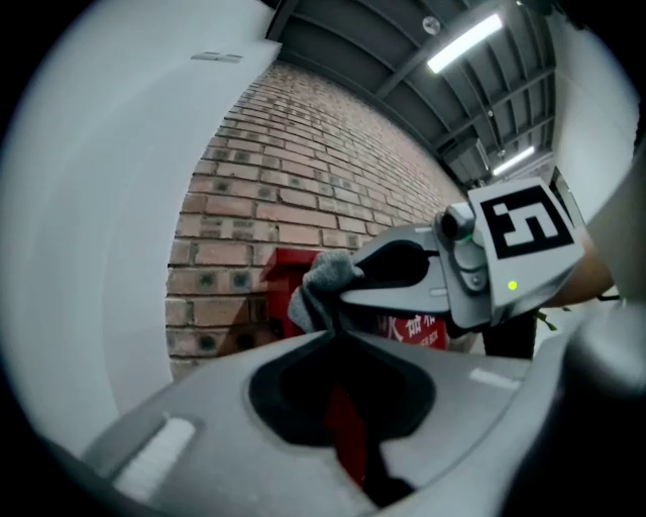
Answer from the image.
Next, the distance between pixel column 265, row 328 and pixel column 336, row 148. Report lengths in centimeters.
73.4
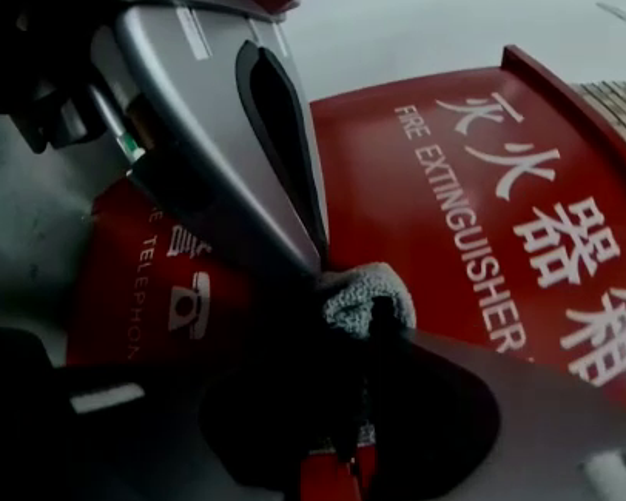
Next, the distance between pixel column 467, row 191 and pixel column 292, row 100. Report lengths in centimeters.
11.1
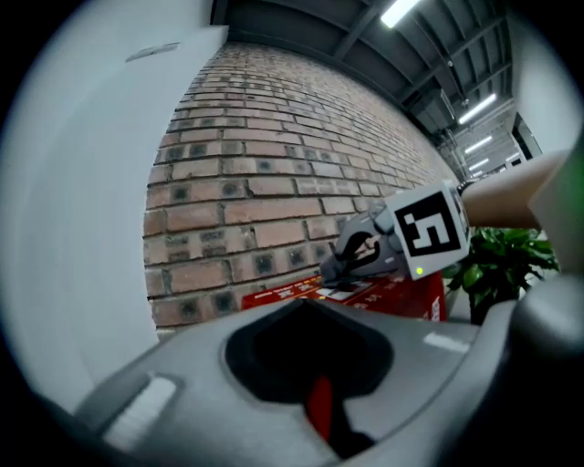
Next, the distance between pixel column 213, row 226 and pixel column 216, row 135. Report lengths in centimeters.
26.2
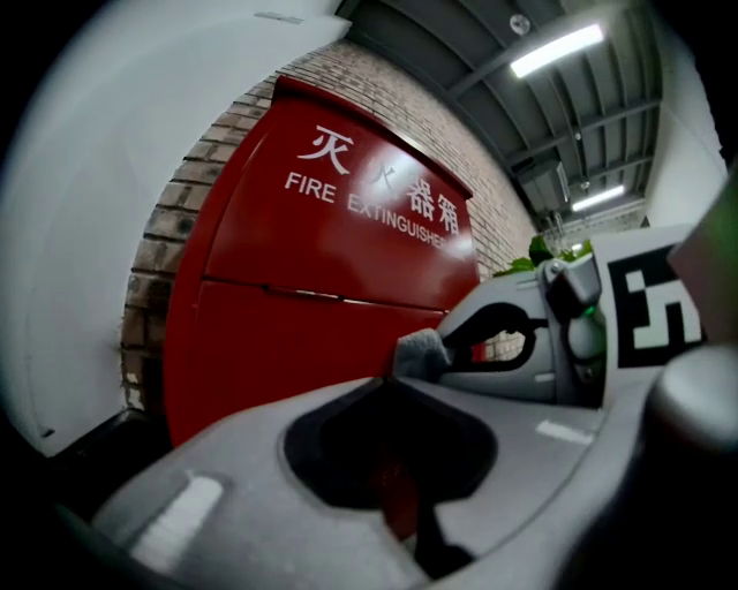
Next, the distance between pixel column 467, row 279 and pixel column 513, row 235. Report lengths in centimeters.
154.9
